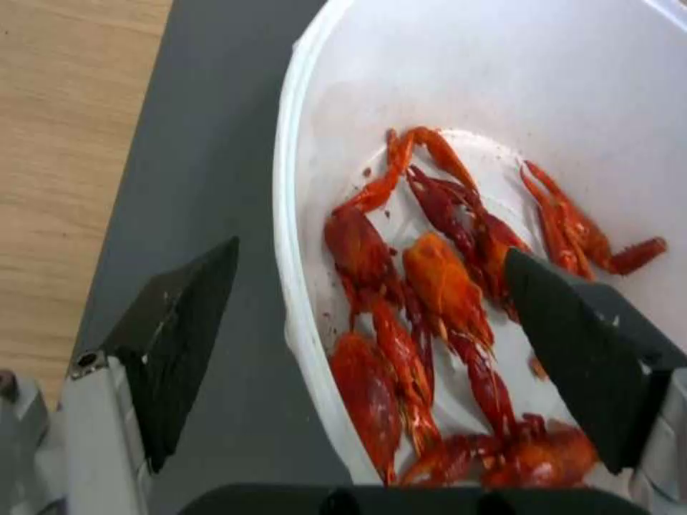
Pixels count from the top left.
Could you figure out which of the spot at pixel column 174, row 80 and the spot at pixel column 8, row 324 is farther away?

spot at pixel column 174, row 80

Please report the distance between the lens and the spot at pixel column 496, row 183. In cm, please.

22.8

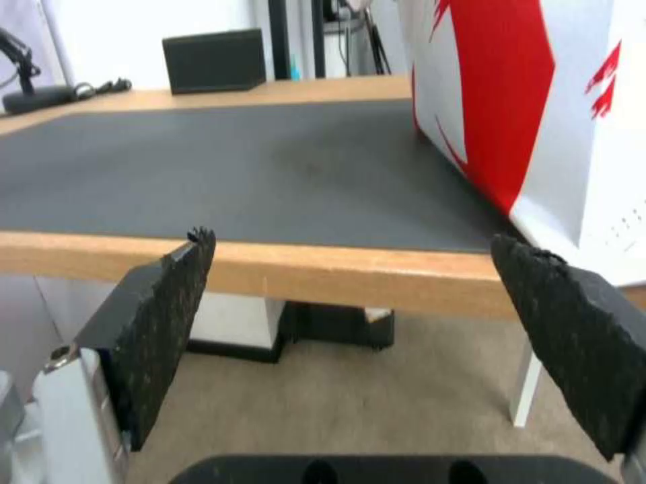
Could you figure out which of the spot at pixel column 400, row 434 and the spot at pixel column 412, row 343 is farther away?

spot at pixel column 412, row 343

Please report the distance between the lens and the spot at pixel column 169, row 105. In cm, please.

70.9

